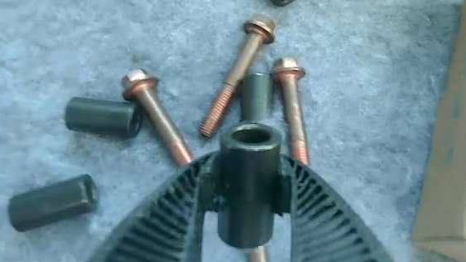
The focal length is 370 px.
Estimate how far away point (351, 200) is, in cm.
18.8
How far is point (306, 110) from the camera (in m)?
0.207
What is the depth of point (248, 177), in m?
0.108
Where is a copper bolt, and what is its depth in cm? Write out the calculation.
Location: (138, 84)
Edges: (128, 72), (190, 149)
Apparent span = √((190 − 128)² + (149 − 72)²) = 99 px
Real span ≈ 5.2 cm
Depth = focal length × real span / apparent span = 370 × 5.2 / 99 = 19.4 cm
